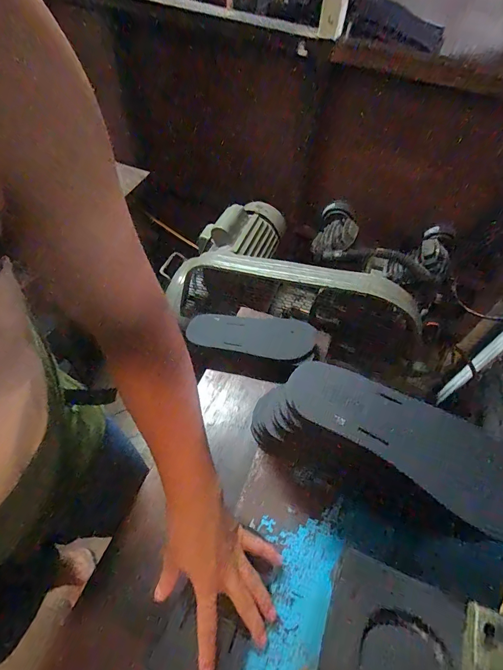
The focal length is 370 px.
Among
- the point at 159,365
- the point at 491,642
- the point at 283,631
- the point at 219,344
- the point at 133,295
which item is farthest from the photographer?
the point at 219,344

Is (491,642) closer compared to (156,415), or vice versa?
(491,642)

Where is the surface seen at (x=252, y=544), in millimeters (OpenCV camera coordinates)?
(2, 262, 456)

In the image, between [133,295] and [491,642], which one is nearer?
[491,642]

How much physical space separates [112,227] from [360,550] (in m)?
0.476

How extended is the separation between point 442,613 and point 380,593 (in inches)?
2.55

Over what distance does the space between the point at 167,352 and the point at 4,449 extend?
16.2 cm

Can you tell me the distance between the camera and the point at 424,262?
3.046 ft

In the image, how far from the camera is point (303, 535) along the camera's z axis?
49.0 centimetres

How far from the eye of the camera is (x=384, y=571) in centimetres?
44.9

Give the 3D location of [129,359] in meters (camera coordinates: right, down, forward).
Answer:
(-0.131, 0.027, 0.392)

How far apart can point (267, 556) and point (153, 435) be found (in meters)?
0.213

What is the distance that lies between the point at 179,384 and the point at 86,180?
221 mm

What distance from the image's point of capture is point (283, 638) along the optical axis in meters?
0.429

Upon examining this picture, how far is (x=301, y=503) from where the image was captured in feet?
1.681

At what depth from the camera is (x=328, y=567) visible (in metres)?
0.466

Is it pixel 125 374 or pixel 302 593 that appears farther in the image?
pixel 302 593

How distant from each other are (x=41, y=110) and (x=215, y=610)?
0.505 m

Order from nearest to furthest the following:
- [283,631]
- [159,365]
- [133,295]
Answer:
1. [133,295]
2. [159,365]
3. [283,631]

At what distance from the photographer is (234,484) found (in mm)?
737

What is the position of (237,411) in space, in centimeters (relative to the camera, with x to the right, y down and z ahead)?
(-3.1, 16.6, 79.6)

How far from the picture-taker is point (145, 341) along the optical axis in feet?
1.252

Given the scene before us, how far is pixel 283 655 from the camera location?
0.419 m
